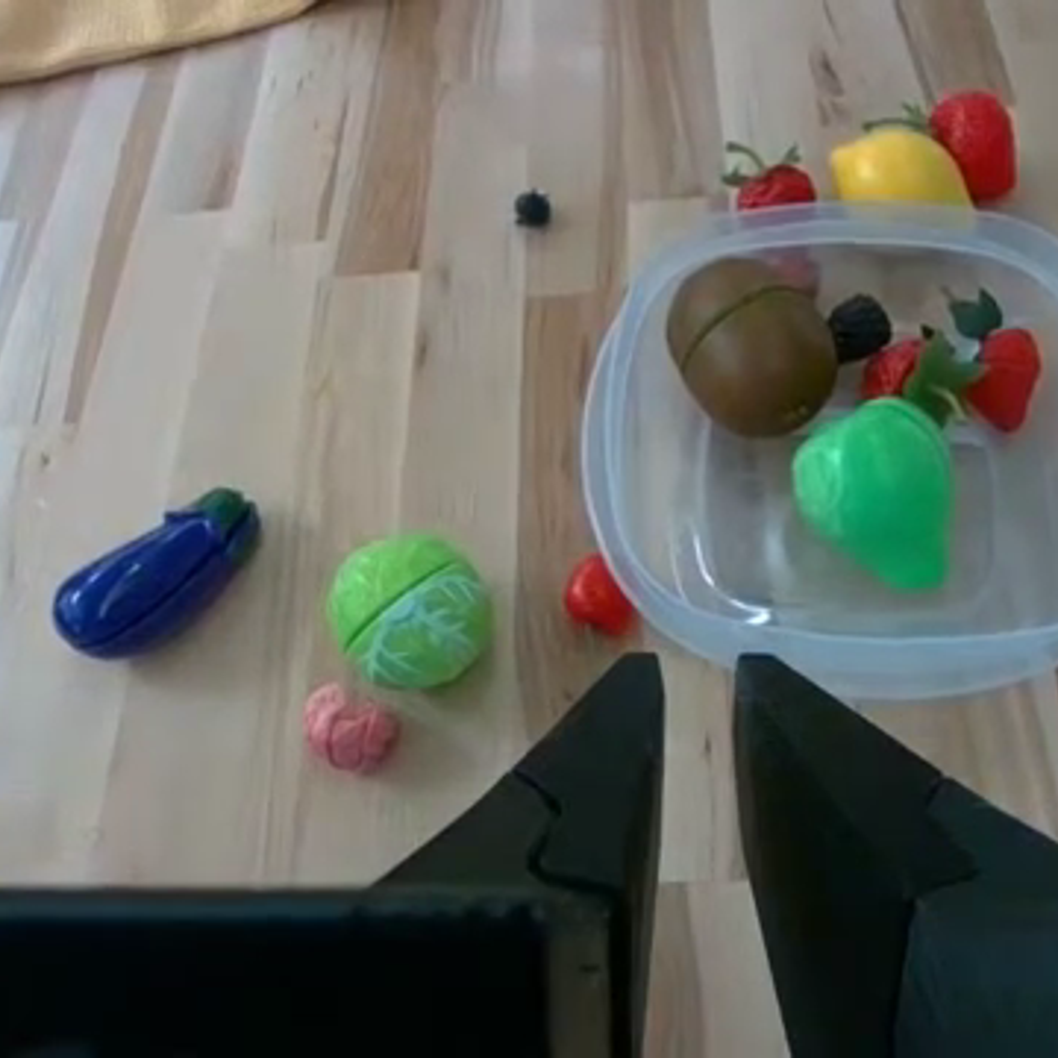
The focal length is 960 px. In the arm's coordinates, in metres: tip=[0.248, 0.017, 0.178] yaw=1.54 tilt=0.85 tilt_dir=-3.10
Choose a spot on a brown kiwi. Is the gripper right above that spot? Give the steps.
Brown kiwi: pixel (750, 348)
Where the gripper would land: (718, 917)
Gap right in the image ≈ 0.020 m
Gap up in the image ≈ 0.177 m
Image right, in the arm's axes = (cos(yaw), sin(yaw)) = (cos(1.54), sin(1.54)) = (0.031, 1.000)
Image up, in the arm's axes = (-sin(yaw), cos(yaw)) = (-1.000, 0.031)
Move = gap right × image right + gap up × image up = 0.020 × (0.031, 1.000) + 0.177 × (-1.000, 0.031) = (-0.176, 0.025) m
New position = tip + move = (0.248, 0.017) + (-0.176, 0.025) = (0.072, 0.042) m
Length of the move = √((-0.176)² + 0.025²) = 0.178 m
Lined up (within 0.02 m)? 0.178 ≥ 0.02, so no
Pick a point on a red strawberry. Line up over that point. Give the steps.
Red strawberry: pixel (1000, 374)
Where the gripper would land: (718, 917)
Gap right in the image ≈ 0.107 m
Gap up in the image ≈ 0.174 m
Image right, in the arm's axes = (cos(yaw), sin(yaw)) = (cos(1.54), sin(1.54)) = (0.031, 1.000)
Image up, in the arm's axes = (-sin(yaw), cos(yaw)) = (-1.000, 0.031)
Move = gap right × image right + gap up × image up = 0.107 × (0.031, 1.000) + 0.174 × (-1.000, 0.031) = (-0.171, 0.112) m
New position = tip + move = (0.248, 0.017) + (-0.171, 0.112) = (0.077, 0.129) m
Length of the move = √((-0.171)² + 0.112²) = 0.204 m
Lined up before the move (within 0.02 m)? 0.204 ≥ 0.02, so no
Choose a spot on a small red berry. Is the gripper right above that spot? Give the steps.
Small red berry: pixel (598, 598)
Where the gripper would land: (718, 917)
Gap right in the image ≈ -0.035 m
Gap up in the image ≈ 0.098 m
Image right, in the arm's axes = (cos(yaw), sin(yaw)) = (cos(1.54), sin(1.54)) = (0.031, 1.000)
Image up, in the arm's axes = (-sin(yaw), cos(yaw)) = (-1.000, 0.031)
Move = gap right × image right + gap up × image up = -0.035 × (0.031, 1.000) + 0.098 × (-1.000, 0.031) = (-0.099, -0.032) m
New position = tip + move = (0.248, 0.017) + (-0.099, -0.032) = (0.149, -0.015) m
Length of the move = √((-0.099)² + (-0.032)²) = 0.104 m
Lined up (within 0.02 m)? 0.104 ≥ 0.02, so no
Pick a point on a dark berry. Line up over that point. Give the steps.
Dark berry: pixel (859, 324)
Where the gripper would land: (718, 917)
Gap right in the image ≈ 0.061 m
Gap up in the image ≈ 0.199 m
Image right, in the arm's axes = (cos(yaw), sin(yaw)) = (cos(1.54), sin(1.54)) = (0.031, 1.000)
Image up, in the arm's axes = (-sin(yaw), cos(yaw)) = (-1.000, 0.031)
Move = gap right × image right + gap up × image up = 0.061 × (0.031, 1.000) + 0.199 × (-1.000, 0.031) = (-0.197, 0.067) m
New position = tip + move = (0.248, 0.017) + (-0.197, 0.067) = (0.051, 0.084) m
Length of the move = √((-0.197)² + 0.067²) = 0.208 m
Lined up before the move (within 0.02 m)? 0.208 ≥ 0.02, so no
